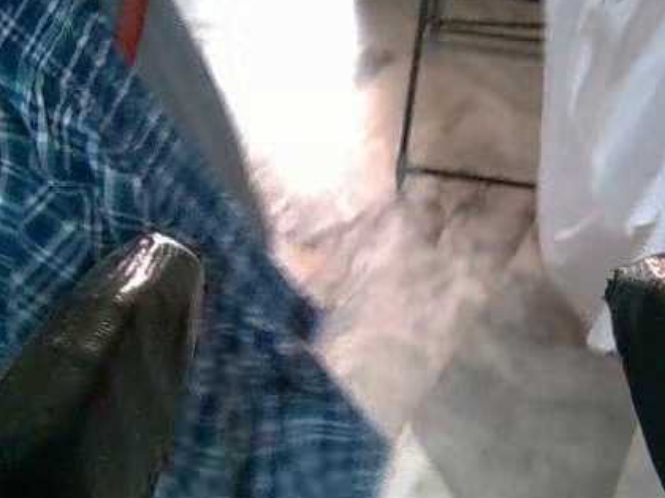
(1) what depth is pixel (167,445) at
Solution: Roughly 3.5 inches
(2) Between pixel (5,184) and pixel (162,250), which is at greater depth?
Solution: Pixel (5,184)
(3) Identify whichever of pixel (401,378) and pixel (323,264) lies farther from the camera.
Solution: Pixel (323,264)
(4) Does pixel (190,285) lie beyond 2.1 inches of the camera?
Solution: Yes
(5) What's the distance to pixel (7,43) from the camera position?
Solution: Roughly 7.4 inches
